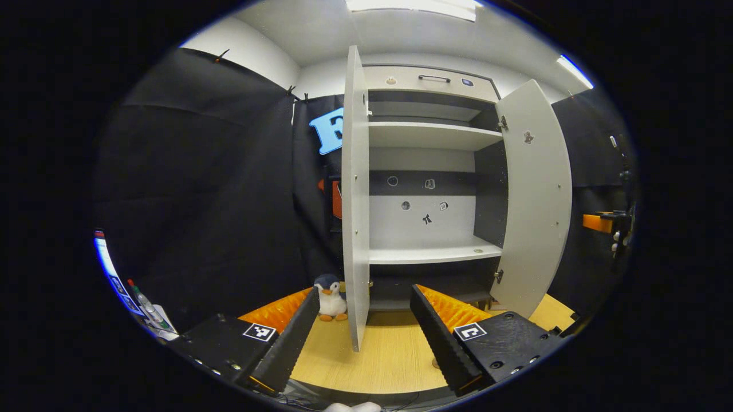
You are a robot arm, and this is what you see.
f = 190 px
Find the depth of the penguin plush located at column 330, row 297. (Unit: cm) -> 63.7
the spot at column 332, row 225 further from lens than the spot at column 382, row 306 -> Yes
Say the depth of the grey cabinet located at column 429, row 254. (Unit: cm) -> 53.5
